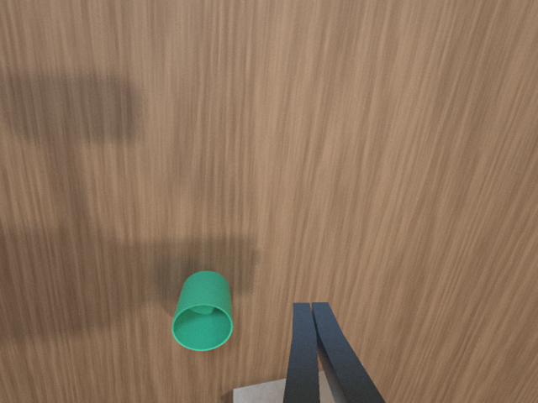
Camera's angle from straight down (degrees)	23
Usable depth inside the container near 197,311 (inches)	1.3
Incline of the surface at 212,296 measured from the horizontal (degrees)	88
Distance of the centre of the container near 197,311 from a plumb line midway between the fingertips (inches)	2.8
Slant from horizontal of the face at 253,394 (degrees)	90
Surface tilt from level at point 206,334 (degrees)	88
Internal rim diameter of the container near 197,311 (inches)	1.4
